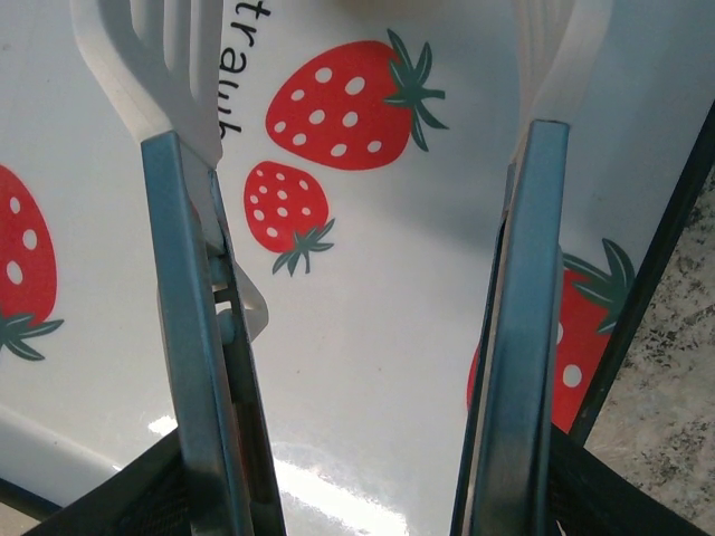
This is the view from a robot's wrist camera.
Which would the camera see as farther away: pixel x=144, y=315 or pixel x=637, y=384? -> It's pixel x=144, y=315.
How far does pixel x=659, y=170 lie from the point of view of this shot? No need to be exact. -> Somewhere near 14 centimetres.
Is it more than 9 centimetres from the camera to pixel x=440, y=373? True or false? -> true
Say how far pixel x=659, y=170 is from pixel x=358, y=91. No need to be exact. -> I get 10 centimetres.
